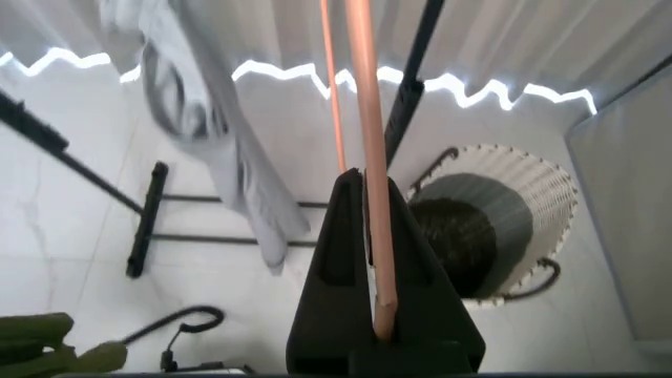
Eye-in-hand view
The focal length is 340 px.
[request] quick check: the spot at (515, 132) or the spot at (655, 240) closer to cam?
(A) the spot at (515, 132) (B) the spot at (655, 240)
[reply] (B)
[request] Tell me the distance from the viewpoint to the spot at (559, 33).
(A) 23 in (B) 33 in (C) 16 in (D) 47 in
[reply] (D)
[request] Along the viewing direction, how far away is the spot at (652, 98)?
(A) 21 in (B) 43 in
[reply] (B)
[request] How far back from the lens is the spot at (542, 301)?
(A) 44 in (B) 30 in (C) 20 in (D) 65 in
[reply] (A)
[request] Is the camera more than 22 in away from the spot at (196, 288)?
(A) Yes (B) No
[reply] (A)
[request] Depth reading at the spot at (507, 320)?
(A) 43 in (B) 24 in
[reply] (A)
